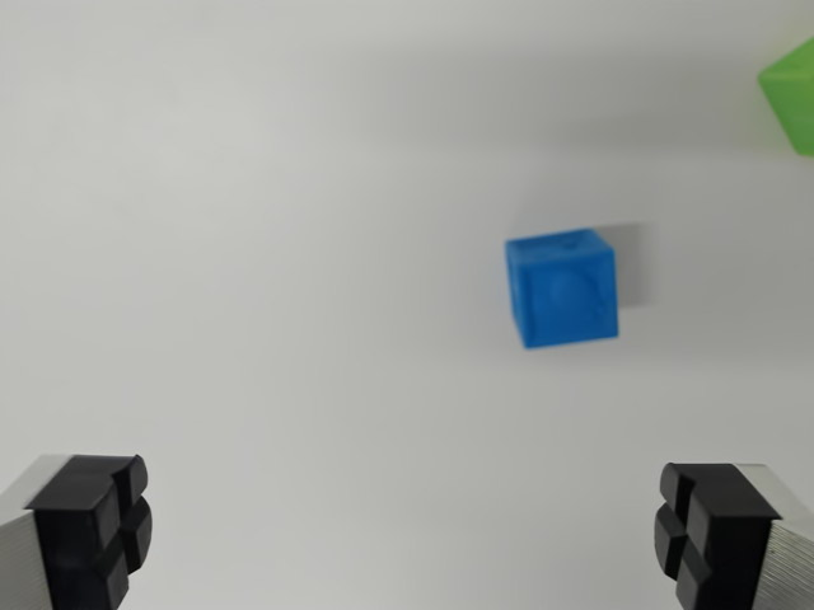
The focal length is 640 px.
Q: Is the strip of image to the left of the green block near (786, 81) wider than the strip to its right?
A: Yes
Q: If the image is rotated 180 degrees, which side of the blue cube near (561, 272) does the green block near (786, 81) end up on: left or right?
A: Left
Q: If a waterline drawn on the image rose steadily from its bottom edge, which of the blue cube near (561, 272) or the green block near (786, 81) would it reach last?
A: The green block
